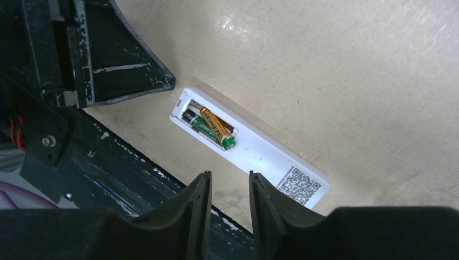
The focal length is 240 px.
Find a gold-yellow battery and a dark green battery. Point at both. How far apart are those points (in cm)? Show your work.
Gold-yellow battery: pixel (225, 138), depth ~ 19.7 cm
Dark green battery: pixel (190, 116), depth ~ 21.1 cm
Offset in the image plane ~ 3.7 cm
Depth offset = 21.1 - 19.7 = 1.4 cm
Total distance = sqrt(offset in the image plane**2 + depth offset**2) = sqrt(3.7**2 + 1.4**2) = 4.0 cm
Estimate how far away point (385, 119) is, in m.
0.19
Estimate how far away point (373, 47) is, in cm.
17.8
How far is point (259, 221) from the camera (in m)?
0.10
